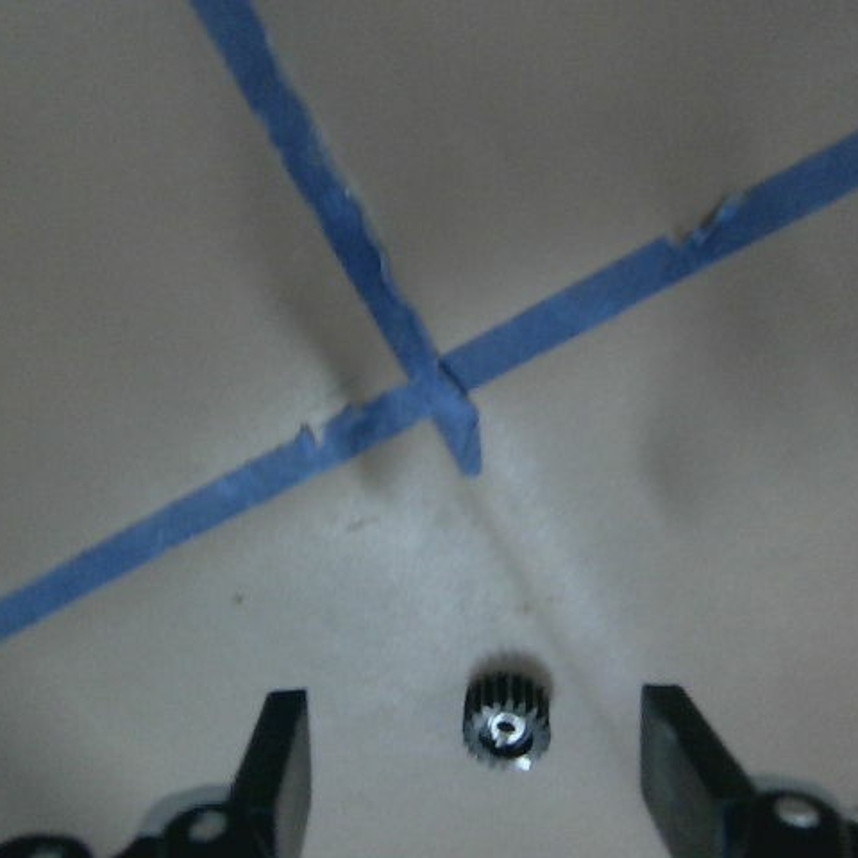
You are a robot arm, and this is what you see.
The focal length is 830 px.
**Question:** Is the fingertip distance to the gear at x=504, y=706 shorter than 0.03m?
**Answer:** nope

